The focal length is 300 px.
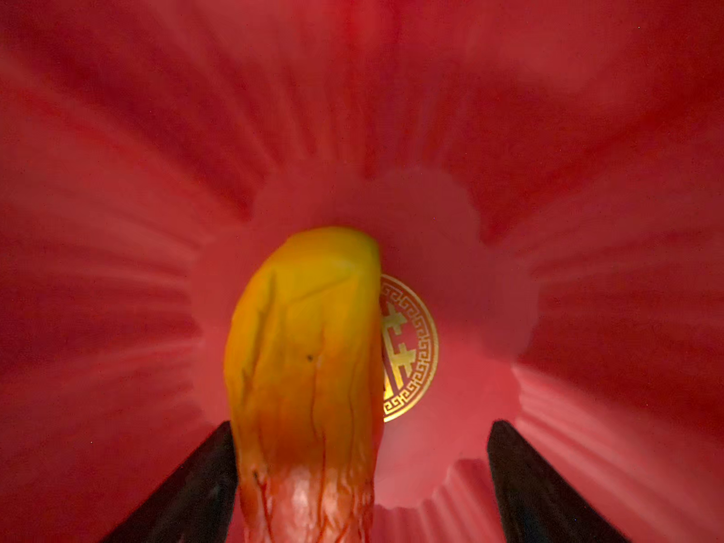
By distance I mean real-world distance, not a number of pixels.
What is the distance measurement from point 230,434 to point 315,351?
35 millimetres

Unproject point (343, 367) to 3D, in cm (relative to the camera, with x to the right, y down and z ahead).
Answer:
(-0.4, 2.2, 7.5)

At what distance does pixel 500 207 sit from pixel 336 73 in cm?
6.5

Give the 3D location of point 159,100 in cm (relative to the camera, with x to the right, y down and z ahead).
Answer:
(-5.5, -4.3, 8.3)

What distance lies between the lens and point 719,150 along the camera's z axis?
66 mm

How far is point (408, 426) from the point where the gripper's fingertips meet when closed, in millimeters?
35

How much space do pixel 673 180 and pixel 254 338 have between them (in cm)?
11.0

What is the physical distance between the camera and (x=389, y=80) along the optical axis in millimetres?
85

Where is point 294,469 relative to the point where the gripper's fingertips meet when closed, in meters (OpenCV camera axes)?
(-0.017, -0.004, -0.021)

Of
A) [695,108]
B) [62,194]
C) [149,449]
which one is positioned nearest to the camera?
[695,108]

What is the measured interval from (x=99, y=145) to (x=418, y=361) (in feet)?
0.389

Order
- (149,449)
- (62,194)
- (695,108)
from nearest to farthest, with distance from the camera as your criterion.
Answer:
(695,108) → (62,194) → (149,449)

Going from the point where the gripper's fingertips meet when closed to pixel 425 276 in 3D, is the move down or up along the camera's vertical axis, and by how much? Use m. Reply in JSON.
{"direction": "up", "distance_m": 0.046}

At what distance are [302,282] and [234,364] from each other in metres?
0.025

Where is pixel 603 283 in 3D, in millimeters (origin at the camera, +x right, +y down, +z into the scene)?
(78, 3, 96)

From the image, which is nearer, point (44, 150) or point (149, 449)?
point (44, 150)

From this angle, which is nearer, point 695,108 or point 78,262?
point 695,108

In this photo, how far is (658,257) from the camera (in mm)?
84

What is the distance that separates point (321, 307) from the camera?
7.7cm

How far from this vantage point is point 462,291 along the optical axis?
11.2 centimetres

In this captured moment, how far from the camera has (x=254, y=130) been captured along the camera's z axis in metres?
0.096

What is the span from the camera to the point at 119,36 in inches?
2.78

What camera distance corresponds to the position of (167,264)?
0.363ft

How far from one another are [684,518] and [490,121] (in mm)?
124

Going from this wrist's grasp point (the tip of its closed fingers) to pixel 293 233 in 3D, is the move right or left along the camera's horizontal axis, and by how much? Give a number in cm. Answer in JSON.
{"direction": "left", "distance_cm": 2.6}

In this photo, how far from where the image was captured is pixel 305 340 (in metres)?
0.075

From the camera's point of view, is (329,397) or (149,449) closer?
(329,397)
